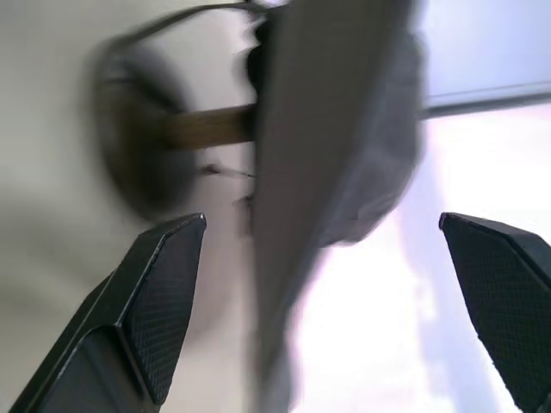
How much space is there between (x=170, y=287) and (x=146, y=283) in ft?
0.035

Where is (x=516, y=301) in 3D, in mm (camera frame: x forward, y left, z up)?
(70, -51, -20)

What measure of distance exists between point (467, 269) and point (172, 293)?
75mm

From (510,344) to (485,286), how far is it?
14mm

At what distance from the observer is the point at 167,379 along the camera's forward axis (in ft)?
0.235

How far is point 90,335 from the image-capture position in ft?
0.181

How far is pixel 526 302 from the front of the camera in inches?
2.64

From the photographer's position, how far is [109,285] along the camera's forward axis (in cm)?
6.3

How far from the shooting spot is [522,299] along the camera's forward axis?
68 millimetres

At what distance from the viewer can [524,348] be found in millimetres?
68

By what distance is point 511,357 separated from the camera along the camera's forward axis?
2.81 inches

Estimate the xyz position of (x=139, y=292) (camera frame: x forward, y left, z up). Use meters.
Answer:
(0.062, 0.024, -0.016)

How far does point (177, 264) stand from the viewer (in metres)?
0.080

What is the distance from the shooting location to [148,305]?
0.065 meters

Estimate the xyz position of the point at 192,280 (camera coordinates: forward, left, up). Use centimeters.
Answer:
(9.1, 2.1, -2.0)

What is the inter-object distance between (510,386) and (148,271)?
0.261 feet

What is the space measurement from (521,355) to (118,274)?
8.3 cm
